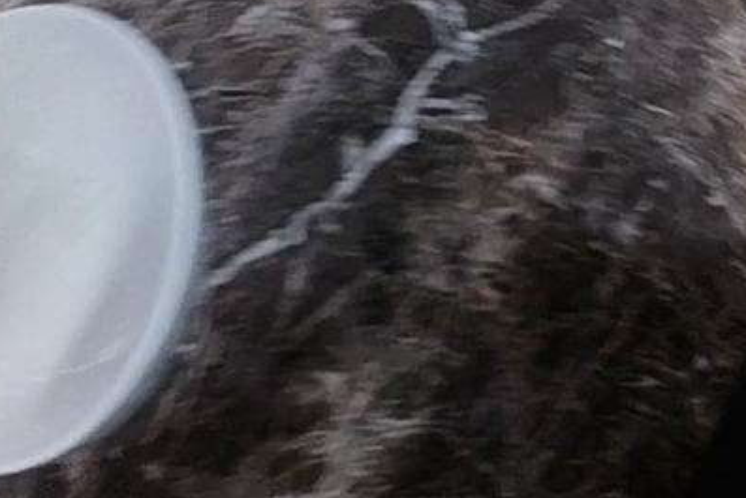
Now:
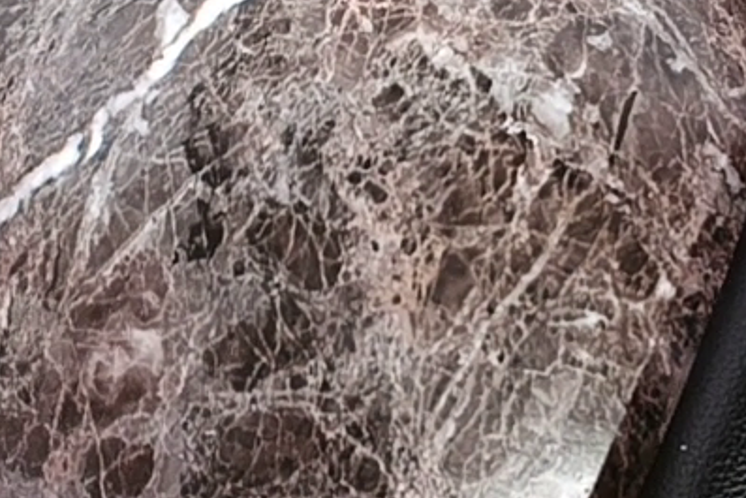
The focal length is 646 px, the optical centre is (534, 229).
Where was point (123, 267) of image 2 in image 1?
[315, 326]
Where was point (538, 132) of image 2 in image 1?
[614, 249]
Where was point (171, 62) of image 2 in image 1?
[353, 184]
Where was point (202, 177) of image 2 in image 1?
[380, 268]
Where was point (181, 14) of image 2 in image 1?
[356, 148]
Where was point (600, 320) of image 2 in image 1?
[654, 383]
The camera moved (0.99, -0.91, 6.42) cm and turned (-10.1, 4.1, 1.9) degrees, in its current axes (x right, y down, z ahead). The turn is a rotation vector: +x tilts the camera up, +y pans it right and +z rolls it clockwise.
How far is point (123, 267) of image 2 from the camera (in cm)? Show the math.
Same point in image 1: (315, 326)
Lens distortion: too large to triangulate
Depth by eye: about 12.1 cm
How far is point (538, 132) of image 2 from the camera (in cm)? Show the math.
Same point in image 1: (614, 249)
Lens distortion: small
Without the rotation = (614, 249) rotated by (10.1, -4.1, -1.9) degrees = (567, 133)
Disparity in x = 567 - 538 = 29 px
Pixels from centre = 567 - 534 = 33 px
Depth = (focal length * move right - pixels from centre * move ahead) / disparity = (646 * 0.99 - 33 * 6.42) / 29 = (639.54 - 211.86) / 29 = 427.68 / 29 = 14.7 cm
